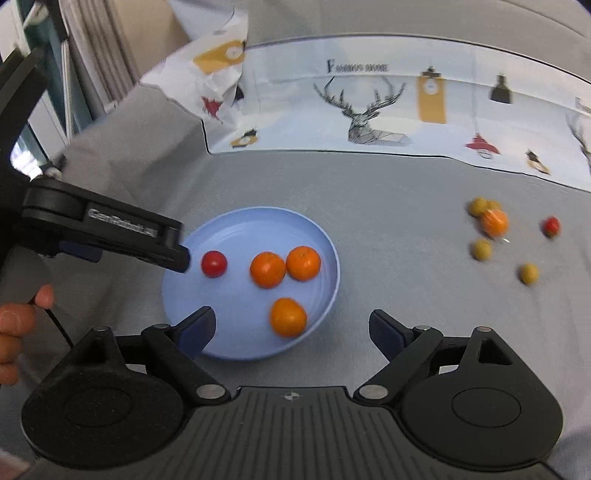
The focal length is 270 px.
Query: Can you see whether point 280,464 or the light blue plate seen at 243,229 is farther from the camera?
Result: The light blue plate seen at 243,229.
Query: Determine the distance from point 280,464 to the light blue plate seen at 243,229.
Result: 325 mm.
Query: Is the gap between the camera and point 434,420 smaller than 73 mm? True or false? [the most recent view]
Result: True.
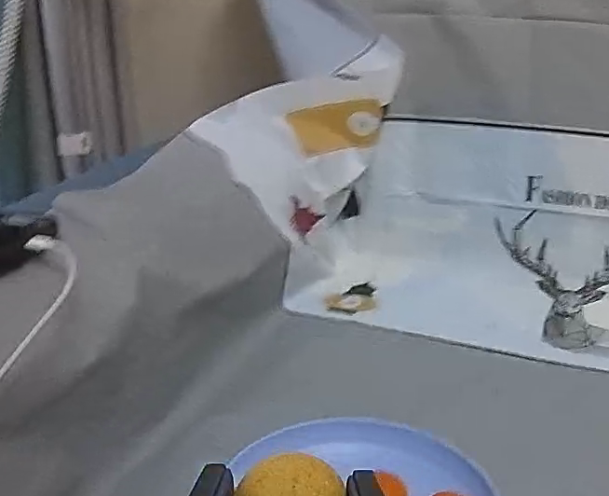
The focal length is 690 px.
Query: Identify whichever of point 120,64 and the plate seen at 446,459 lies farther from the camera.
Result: Point 120,64.
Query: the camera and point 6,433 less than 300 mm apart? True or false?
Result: False.
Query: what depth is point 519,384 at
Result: 600 mm.
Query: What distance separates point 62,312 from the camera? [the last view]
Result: 455 mm.
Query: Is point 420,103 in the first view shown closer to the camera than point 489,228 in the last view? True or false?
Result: True.
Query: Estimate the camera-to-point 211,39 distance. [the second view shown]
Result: 1107 mm.
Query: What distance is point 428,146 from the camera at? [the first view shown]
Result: 437 mm.
